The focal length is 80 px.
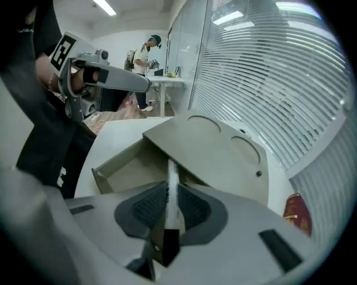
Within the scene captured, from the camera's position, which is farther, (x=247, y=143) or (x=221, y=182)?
(x=247, y=143)

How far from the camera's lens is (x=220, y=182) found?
0.317 feet

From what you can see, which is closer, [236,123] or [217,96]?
[236,123]

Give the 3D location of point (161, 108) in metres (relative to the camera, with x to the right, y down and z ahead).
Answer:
(-0.216, -0.470, 1.143)

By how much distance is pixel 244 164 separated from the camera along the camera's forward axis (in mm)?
122

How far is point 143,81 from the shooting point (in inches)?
4.10

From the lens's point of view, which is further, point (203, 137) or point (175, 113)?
point (175, 113)

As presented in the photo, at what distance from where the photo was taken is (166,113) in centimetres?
144.6

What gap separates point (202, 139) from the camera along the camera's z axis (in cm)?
15.1

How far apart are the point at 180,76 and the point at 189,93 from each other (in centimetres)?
40.2

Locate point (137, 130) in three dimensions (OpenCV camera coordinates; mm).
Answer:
(-105, -27, 214)

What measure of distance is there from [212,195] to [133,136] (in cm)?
20.6

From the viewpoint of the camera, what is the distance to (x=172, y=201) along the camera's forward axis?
0.317 feet

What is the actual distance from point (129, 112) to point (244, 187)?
173.2 centimetres

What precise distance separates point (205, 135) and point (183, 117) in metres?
0.072

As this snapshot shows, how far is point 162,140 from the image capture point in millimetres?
134

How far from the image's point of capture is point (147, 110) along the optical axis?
56.86 inches
